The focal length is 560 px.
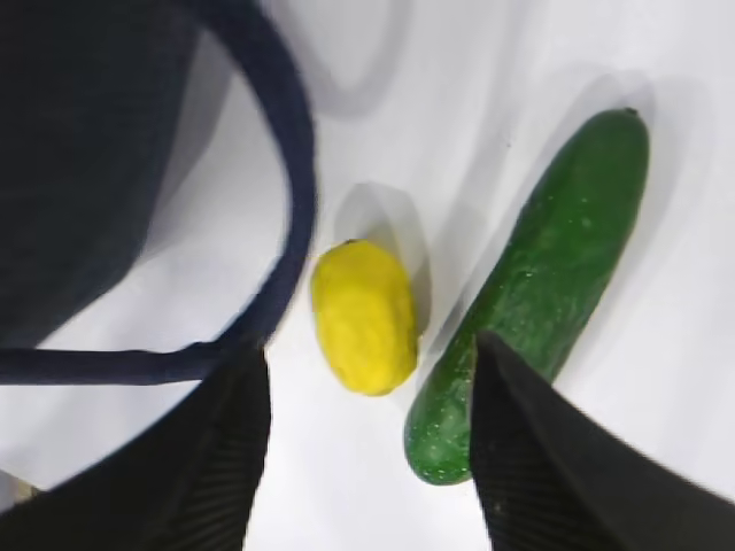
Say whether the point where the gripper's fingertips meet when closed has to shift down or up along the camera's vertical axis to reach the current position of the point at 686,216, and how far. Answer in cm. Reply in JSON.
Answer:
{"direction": "up", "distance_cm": 4.1}

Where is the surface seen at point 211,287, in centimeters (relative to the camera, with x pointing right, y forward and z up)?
(-10.2, 36.4, -2.1)

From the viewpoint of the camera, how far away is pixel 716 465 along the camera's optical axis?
0.823 feet

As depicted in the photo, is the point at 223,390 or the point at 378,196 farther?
the point at 378,196

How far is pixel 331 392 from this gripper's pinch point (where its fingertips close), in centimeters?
23.0

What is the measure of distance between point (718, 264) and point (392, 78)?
0.550ft

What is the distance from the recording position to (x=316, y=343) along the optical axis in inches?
13.38

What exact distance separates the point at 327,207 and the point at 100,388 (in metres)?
0.27

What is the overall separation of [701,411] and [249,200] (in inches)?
10.00

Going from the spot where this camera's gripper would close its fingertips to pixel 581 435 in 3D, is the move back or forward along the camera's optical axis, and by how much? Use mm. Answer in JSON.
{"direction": "back", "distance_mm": 40}

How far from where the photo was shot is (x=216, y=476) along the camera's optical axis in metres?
0.08

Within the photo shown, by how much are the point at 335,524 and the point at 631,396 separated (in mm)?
203

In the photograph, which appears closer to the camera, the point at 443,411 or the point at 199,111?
the point at 443,411

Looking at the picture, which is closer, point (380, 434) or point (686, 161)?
point (686, 161)

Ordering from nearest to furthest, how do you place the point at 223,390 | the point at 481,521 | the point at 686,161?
the point at 223,390, the point at 686,161, the point at 481,521

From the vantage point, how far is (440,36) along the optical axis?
266 millimetres

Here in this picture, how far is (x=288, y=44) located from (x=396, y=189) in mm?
97

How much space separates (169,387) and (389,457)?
18.0cm

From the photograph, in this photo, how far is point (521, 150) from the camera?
262 mm

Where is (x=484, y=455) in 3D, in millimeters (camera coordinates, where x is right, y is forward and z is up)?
(21, 106, -37)

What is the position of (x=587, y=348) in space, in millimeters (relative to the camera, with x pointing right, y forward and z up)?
(102, 265, -44)

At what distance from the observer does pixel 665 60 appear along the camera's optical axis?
228mm

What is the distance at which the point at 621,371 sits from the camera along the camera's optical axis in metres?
0.26

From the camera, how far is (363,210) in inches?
11.98

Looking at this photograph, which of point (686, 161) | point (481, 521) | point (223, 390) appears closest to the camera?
point (223, 390)

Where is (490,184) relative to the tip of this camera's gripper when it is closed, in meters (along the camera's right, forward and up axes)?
(0.059, 0.151, 0.059)

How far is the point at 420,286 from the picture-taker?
0.977ft
